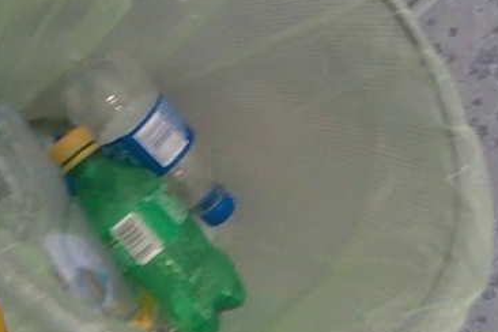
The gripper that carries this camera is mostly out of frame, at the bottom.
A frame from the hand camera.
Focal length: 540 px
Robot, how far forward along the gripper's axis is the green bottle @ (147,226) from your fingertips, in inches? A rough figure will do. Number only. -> 8
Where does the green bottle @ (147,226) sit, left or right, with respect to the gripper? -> left
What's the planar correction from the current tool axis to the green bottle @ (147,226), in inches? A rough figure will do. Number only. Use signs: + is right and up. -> -3, -5
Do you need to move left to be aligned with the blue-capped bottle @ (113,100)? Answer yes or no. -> yes
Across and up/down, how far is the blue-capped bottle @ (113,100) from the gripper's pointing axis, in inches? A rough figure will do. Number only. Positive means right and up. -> -4, -3
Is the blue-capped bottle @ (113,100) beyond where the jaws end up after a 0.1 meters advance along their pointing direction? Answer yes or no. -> yes
